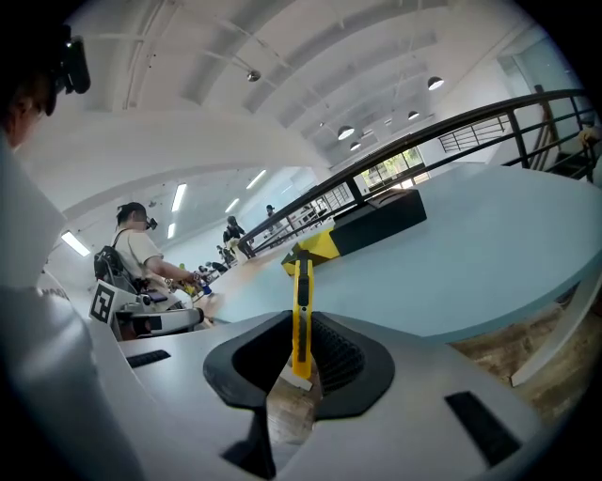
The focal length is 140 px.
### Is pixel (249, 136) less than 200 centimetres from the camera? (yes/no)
No.

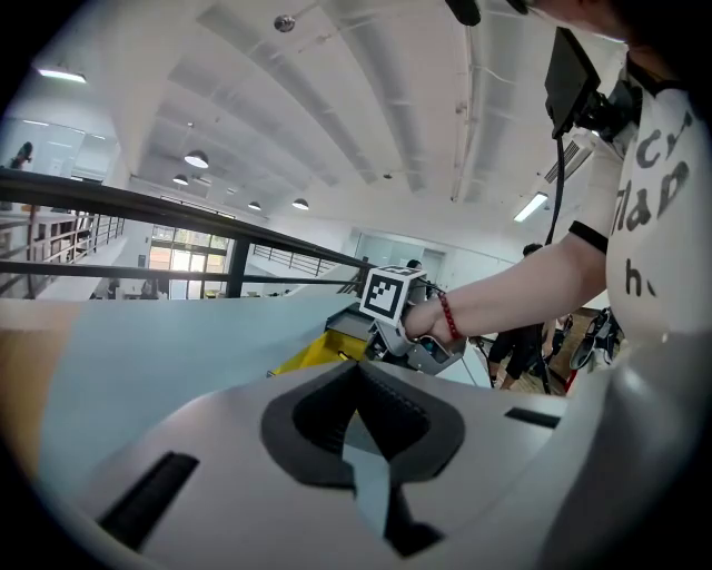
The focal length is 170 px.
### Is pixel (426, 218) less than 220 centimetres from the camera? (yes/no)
No.

